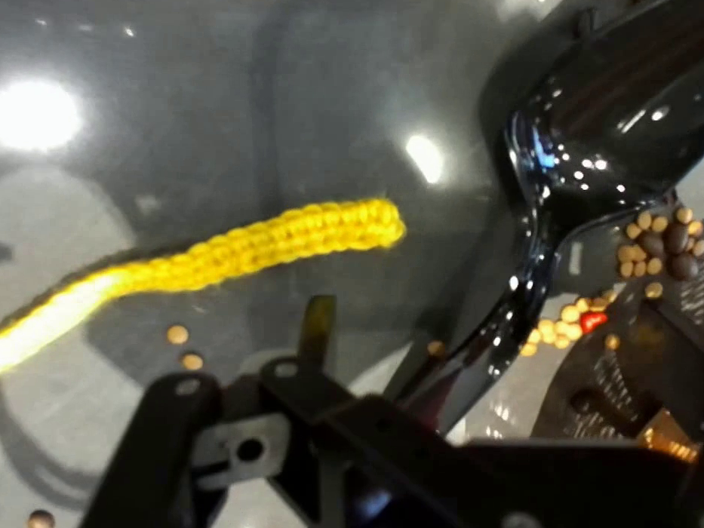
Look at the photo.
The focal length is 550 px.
How far are point x=397, y=430 and the black ladle at x=592, y=151 from each other, in mm?
=> 103
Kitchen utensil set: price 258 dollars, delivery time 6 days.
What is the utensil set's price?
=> The utensil set's price is 258 dollars.
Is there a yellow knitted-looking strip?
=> Yes, a yellow knitted-looking strip is on the left.
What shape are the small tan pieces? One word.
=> Round
I'd like the distance from the camera to point x=450, y=315. In mm, please.
=> 183
Tell me if the black ladle at x=592, y=151 is farther away than point x=397, y=430. Reply YES or NO.
=> YES.
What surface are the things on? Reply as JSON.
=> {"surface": "shiny grey surface"}
